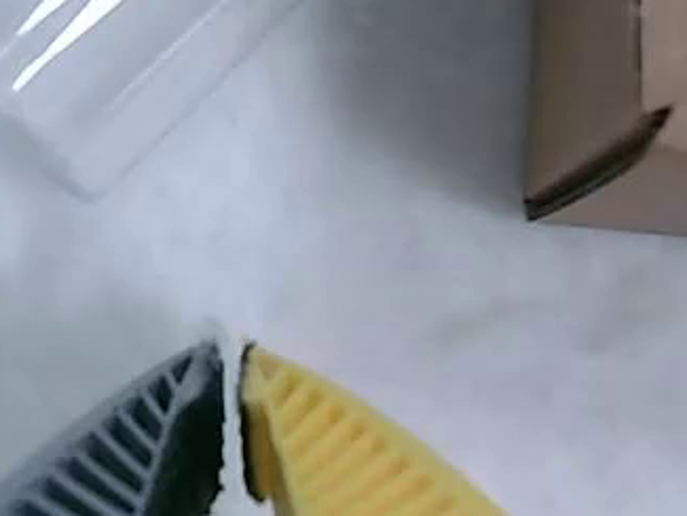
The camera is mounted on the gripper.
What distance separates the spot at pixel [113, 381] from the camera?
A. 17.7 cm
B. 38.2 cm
A.
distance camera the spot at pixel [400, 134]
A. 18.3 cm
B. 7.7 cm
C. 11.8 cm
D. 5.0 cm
A.
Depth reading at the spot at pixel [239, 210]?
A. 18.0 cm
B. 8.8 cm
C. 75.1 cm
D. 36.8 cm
A.
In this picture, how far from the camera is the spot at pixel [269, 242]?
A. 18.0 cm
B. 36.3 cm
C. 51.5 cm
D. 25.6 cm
A.
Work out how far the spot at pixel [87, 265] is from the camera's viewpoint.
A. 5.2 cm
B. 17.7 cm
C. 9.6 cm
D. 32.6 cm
B.
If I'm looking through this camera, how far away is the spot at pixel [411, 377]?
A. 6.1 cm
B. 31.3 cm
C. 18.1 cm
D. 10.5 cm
C.
